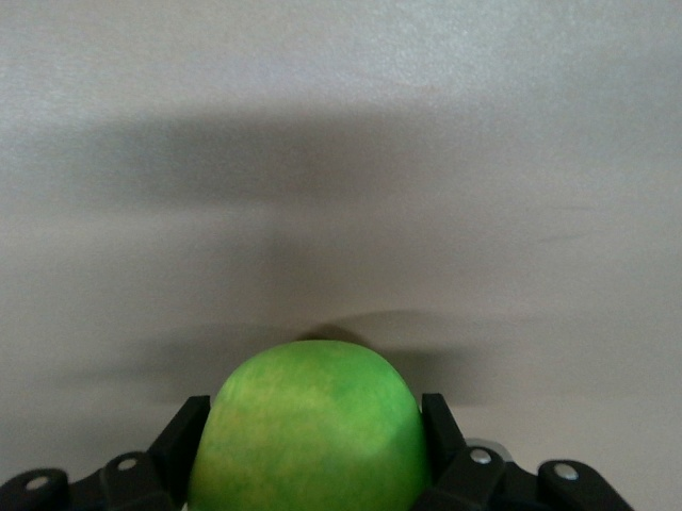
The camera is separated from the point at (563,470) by 3.9 in.
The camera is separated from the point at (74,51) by 5.1 in.
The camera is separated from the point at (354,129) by 5.3 in.
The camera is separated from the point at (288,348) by 5.5 in.
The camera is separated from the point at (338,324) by 6.3 in.
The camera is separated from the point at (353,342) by 6.4 in.
